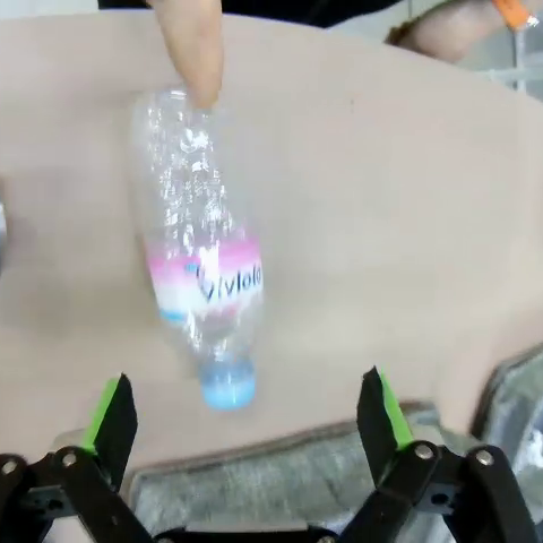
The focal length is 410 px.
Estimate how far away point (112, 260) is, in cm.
22.4
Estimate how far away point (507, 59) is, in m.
1.222
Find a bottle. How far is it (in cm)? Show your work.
Position in the image: (201, 249)
Edge pixels: (147, 262), (253, 236)
Apparent size = √((253 − 147)² + (262 − 236)²) = 109 px
True size ≈ 5.4 cm
Distance = focal length × true size / apparent size = 410 × 5.4 / 109 = 20.3 cm
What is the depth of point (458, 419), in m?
0.353
